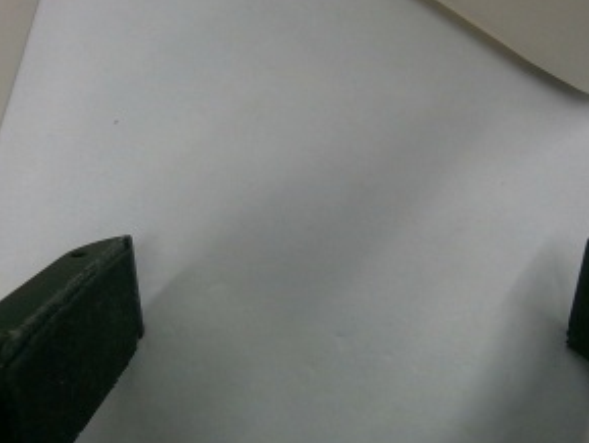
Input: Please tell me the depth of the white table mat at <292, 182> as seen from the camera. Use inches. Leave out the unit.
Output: 4.5
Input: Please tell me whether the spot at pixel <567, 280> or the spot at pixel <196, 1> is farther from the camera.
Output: spot at pixel <196, 1>
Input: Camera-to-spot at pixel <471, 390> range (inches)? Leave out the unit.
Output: 3.6
